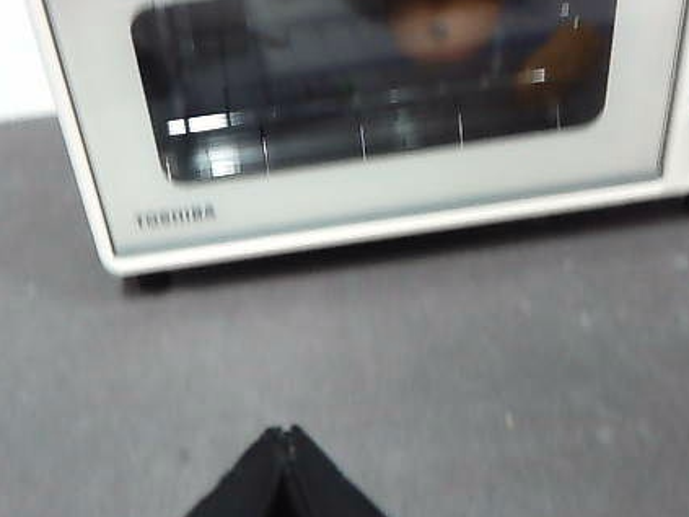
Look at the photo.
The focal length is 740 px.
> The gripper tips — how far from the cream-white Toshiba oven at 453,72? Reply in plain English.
Something like 284 millimetres.
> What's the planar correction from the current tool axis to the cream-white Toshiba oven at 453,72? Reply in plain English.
Shift 81 millimetres to the right and 49 millimetres up.
